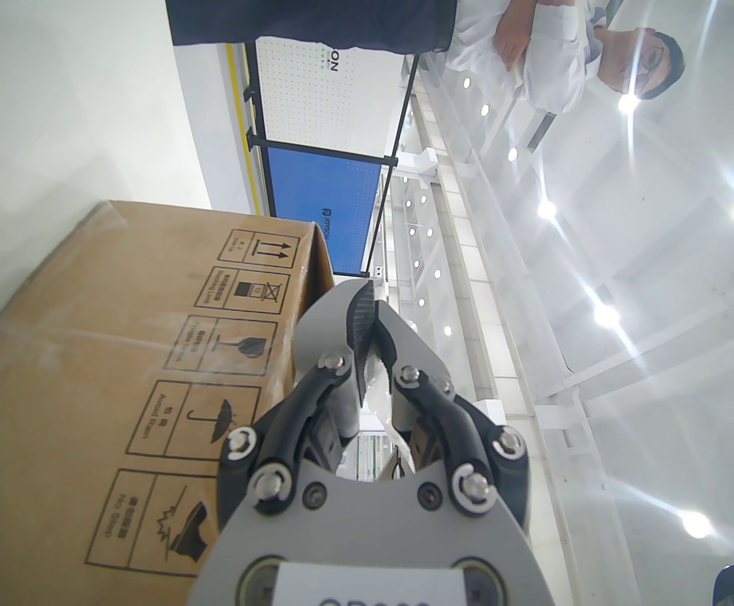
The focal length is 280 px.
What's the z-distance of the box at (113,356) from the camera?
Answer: 128 mm
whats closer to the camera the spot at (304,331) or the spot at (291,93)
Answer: the spot at (304,331)
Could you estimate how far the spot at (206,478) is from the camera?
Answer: 105 mm
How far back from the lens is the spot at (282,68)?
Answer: 1746 mm
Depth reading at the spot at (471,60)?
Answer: 637 mm
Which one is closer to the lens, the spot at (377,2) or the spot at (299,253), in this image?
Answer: the spot at (299,253)
